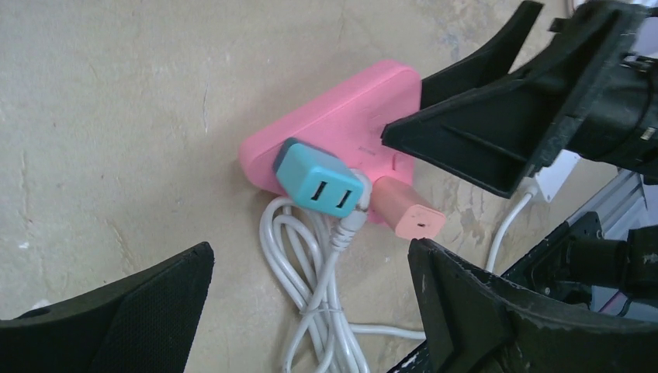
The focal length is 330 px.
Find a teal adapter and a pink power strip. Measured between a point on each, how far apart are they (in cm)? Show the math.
Teal adapter: at (323, 186), depth ≈ 18.3 cm
Pink power strip: at (339, 122), depth ≈ 21.8 cm
Offset across the image ≈ 4.3 cm
Depth offset = 21.8 - 18.3 = 3.5 cm
Distance = sqrt(offset across the image^2 + depth offset^2) = sqrt(4.3^2 + 3.5^2) = 5.5 cm
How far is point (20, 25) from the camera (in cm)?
19.2
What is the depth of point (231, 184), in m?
0.247
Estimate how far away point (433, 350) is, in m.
0.121
